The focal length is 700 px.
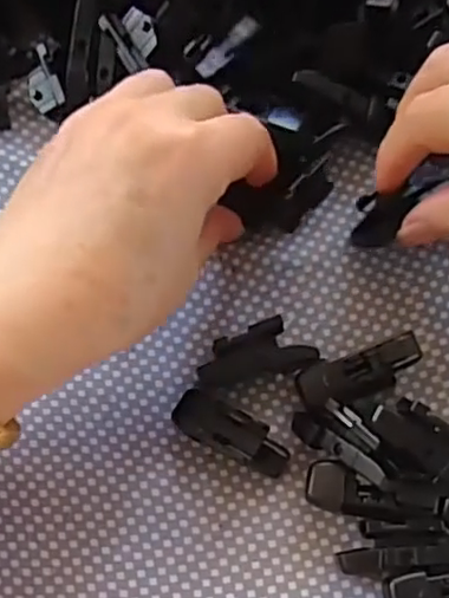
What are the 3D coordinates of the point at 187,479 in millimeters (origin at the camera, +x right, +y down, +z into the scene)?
(-15, 70, 266)

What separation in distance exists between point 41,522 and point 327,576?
11.2 centimetres

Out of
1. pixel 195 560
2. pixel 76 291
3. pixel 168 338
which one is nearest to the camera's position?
pixel 76 291

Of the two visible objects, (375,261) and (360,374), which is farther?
(375,261)

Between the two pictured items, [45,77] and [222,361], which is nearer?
[222,361]

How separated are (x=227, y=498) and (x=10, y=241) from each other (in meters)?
0.122

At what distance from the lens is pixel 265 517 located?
261 mm

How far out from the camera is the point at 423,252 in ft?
0.966

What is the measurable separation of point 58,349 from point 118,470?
0.251 ft

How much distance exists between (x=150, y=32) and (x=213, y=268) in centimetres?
9.4

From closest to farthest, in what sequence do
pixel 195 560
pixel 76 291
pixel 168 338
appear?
1. pixel 76 291
2. pixel 195 560
3. pixel 168 338

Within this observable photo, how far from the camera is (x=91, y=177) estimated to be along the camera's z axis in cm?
22.1

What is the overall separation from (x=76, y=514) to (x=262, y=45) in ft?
0.635

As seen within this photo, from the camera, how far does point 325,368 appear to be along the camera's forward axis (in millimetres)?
265

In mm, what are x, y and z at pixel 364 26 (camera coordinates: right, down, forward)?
(54, -103, 295)

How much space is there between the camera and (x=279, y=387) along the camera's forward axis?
0.914 ft

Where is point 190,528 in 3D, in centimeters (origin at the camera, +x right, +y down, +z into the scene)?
(-1.3, 8.9, 26.0)

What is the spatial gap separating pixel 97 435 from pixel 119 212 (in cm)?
10.1

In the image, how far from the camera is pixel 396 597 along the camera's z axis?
0.757 ft

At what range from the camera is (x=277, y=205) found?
0.979 ft

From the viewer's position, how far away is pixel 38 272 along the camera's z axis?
213 mm

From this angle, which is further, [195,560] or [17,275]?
[195,560]

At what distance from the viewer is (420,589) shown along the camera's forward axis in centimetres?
23.0
